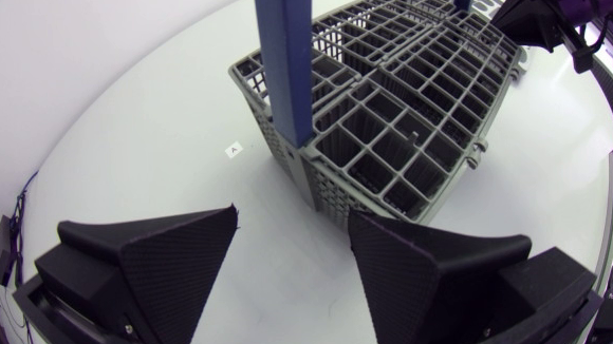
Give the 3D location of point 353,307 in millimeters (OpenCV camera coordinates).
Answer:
(39, 117, 179)

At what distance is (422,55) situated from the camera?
13.7 cm

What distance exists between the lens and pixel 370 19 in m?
0.161

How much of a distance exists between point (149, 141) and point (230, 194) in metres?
0.161

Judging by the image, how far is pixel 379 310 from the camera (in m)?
0.069

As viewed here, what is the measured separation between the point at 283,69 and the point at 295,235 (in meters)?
0.165

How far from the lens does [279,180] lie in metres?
0.237

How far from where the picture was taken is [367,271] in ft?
0.277

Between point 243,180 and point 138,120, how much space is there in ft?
0.736

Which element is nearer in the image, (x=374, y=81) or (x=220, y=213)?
(x=220, y=213)

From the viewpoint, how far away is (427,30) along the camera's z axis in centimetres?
14.4

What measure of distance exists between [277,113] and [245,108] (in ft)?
0.646

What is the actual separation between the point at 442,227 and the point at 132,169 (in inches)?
14.75

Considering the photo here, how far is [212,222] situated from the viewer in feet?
0.283

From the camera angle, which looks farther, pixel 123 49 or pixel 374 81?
pixel 123 49

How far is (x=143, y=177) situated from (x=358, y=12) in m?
0.307

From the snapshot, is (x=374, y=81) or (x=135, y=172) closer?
(x=374, y=81)

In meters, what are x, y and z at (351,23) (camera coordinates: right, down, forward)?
(0.034, -0.112, 0.155)

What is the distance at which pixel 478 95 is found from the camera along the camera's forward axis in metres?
0.120

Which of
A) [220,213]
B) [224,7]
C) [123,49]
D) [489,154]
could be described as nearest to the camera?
[220,213]

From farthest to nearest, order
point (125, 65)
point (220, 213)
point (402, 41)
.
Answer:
point (125, 65) > point (402, 41) > point (220, 213)

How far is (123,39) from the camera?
1.092 feet

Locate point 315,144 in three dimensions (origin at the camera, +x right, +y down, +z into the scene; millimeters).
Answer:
(4, -14, 116)
